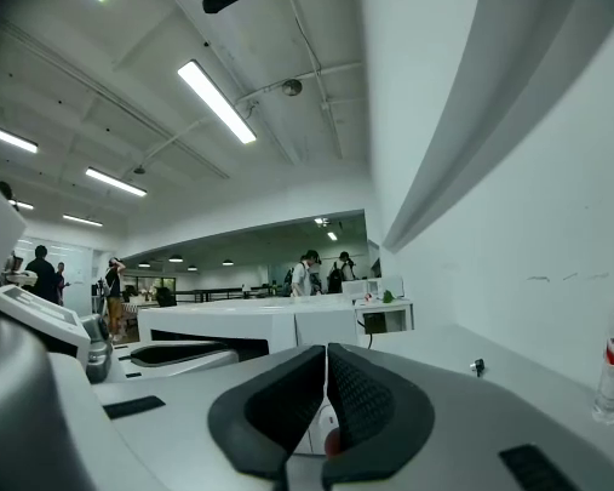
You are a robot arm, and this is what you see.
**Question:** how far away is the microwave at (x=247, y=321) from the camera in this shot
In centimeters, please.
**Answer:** 26.1cm

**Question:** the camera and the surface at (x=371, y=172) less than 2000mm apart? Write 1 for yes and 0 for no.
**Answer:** 0

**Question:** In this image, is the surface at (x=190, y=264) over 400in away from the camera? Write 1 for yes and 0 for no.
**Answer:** 0

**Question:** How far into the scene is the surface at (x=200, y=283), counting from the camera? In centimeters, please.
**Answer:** 471.3cm

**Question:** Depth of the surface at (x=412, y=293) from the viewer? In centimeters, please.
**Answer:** 157.8cm

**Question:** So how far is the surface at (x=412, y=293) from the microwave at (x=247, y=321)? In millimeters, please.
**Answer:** 1764mm

